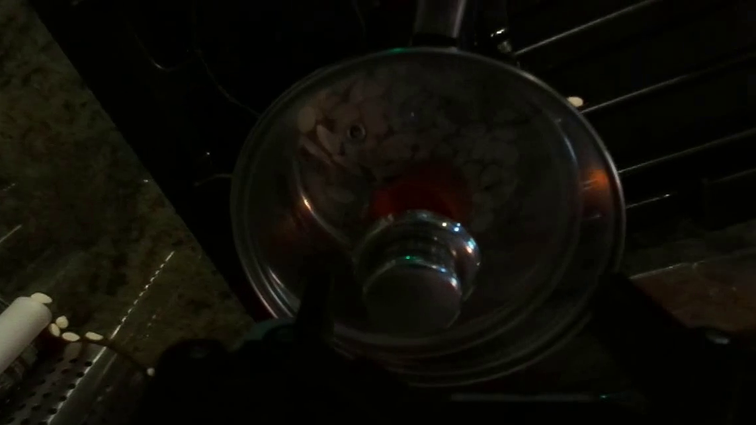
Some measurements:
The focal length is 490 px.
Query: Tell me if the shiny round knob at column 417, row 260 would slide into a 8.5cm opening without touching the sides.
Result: yes
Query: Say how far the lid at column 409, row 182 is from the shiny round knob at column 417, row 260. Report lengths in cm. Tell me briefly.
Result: 9.9cm
